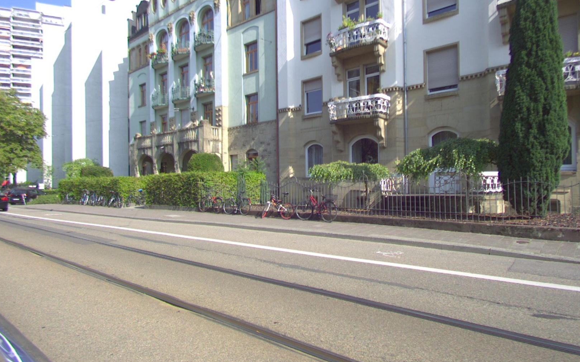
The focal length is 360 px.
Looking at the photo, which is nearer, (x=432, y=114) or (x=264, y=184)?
(x=432, y=114)

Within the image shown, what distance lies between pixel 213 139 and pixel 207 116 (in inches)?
150

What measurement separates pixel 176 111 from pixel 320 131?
47.0 ft

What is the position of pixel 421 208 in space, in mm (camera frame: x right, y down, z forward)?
(4801, 986, 12941)

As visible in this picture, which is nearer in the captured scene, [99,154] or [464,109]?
[464,109]

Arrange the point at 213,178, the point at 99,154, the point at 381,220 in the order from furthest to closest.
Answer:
1. the point at 99,154
2. the point at 213,178
3. the point at 381,220

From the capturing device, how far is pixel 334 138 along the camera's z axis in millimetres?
18734

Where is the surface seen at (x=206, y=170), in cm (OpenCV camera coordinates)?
(-456, -58, 1961)

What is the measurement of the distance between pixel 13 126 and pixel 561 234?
47.3 metres

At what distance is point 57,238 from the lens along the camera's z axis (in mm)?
10522

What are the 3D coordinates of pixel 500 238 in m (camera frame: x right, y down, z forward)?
(5.27, 1.41, 8.83)

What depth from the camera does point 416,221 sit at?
10.5m

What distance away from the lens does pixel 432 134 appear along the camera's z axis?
647 inches

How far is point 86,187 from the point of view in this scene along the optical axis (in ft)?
88.2

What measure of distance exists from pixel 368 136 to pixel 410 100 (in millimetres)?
2649

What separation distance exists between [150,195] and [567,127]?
19444 millimetres

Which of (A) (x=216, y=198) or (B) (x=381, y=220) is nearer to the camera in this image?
(B) (x=381, y=220)

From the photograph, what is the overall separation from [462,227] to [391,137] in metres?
8.11

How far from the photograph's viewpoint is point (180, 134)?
85.4ft

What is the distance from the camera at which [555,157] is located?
885 centimetres

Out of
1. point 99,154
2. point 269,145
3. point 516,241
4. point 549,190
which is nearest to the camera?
point 516,241

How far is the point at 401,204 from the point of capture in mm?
13645

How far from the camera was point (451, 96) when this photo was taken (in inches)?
617
